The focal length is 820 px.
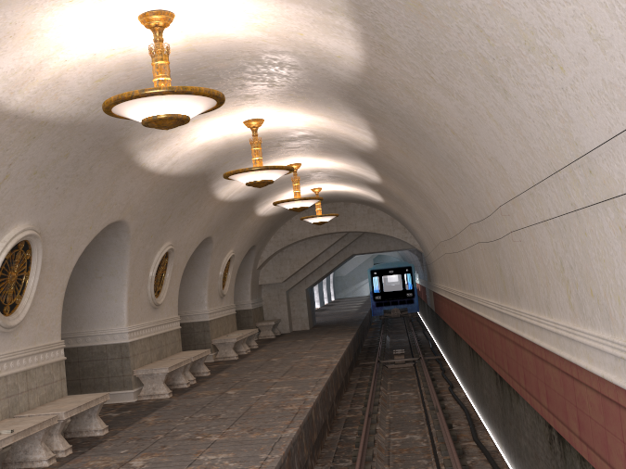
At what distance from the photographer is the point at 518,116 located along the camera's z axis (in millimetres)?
4862

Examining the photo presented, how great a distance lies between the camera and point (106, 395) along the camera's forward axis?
10.5 m

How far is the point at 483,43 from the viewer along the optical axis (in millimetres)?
4435

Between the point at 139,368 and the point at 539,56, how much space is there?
11.1 meters

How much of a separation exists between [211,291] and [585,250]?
1564cm

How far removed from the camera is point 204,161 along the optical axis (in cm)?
1314

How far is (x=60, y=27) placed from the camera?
643cm

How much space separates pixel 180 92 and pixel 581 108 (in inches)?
133

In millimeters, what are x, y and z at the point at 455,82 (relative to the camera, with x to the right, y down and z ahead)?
(969, -1032, 5645)

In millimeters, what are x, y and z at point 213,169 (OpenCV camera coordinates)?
(-1698, -1118, 13978)

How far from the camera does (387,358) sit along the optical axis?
26941mm

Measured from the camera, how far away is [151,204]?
12920 millimetres

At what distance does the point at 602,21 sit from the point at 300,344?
19.5 metres

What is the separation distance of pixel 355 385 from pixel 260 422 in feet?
34.7

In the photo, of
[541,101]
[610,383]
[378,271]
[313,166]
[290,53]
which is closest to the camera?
[541,101]

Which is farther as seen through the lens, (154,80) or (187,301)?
(187,301)

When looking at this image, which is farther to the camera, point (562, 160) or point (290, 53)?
point (290, 53)

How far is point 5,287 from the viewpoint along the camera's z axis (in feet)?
29.8

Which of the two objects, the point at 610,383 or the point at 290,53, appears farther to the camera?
the point at 290,53

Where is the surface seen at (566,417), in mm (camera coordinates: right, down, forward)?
(1908, 1383, 6350)

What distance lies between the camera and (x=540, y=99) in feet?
14.0

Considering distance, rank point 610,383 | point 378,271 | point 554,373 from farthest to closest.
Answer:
point 378,271
point 554,373
point 610,383

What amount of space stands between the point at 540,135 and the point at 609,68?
152 cm
